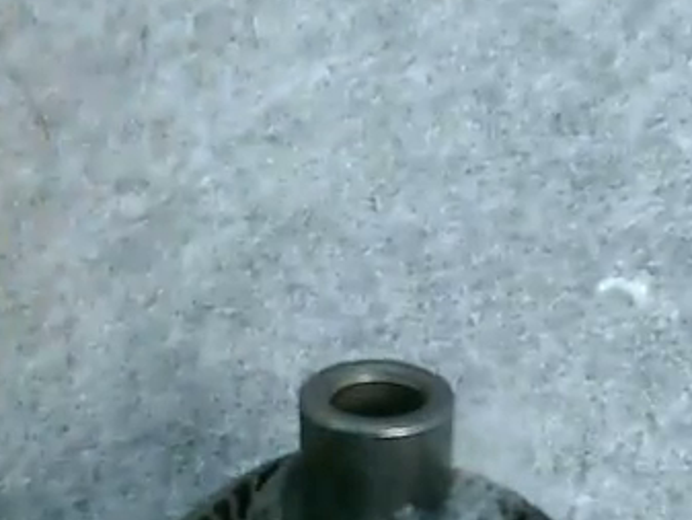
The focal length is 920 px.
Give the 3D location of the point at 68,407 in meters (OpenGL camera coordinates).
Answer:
(-0.055, -0.030, -0.190)

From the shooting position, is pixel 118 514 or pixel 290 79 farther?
pixel 290 79

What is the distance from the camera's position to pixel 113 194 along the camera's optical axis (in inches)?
7.94

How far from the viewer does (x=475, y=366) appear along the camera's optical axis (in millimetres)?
179

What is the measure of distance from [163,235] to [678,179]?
0.348 ft

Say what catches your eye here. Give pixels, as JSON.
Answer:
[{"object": "dark sleeve", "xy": [376, 422]}]

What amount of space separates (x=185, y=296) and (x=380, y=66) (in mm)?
64

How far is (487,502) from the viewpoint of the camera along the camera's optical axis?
0.109 meters

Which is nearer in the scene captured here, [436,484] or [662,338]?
[436,484]

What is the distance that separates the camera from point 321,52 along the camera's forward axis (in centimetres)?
20.4

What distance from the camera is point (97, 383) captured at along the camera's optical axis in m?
0.190

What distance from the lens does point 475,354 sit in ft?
0.589

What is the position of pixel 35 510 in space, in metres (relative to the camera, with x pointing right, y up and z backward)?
(-0.060, -0.049, -0.185)

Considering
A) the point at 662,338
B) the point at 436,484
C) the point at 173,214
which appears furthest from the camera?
the point at 173,214

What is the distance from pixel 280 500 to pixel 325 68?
0.378 ft

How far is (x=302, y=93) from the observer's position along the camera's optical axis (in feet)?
0.661

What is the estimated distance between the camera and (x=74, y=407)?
190 millimetres

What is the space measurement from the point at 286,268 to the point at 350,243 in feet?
0.046
